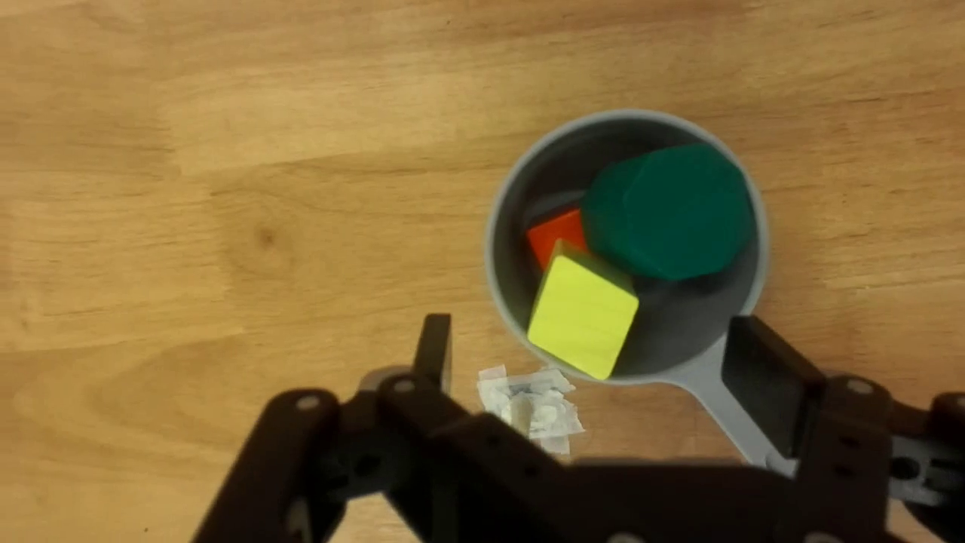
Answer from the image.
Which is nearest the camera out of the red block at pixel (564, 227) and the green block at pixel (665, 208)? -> The green block.
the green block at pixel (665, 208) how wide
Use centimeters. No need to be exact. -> 4cm.
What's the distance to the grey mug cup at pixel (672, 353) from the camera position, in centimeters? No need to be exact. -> 18cm.
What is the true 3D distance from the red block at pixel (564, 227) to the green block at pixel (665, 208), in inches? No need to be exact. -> 2in.
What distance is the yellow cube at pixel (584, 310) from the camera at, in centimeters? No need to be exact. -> 16cm.
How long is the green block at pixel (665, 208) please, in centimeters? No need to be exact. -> 5cm.
